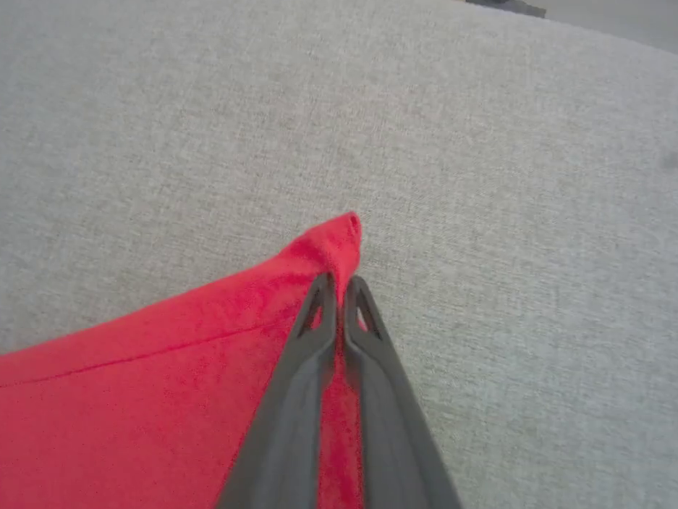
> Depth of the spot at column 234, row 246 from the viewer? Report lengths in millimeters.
153 millimeters.
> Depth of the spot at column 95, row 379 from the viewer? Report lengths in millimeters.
131 millimeters.
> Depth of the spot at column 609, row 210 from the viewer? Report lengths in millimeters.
171 millimeters.
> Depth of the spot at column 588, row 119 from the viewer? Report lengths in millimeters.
188 millimeters.
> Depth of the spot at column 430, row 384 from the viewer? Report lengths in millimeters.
142 millimeters.
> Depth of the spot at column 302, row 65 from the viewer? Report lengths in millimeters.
186 millimeters.
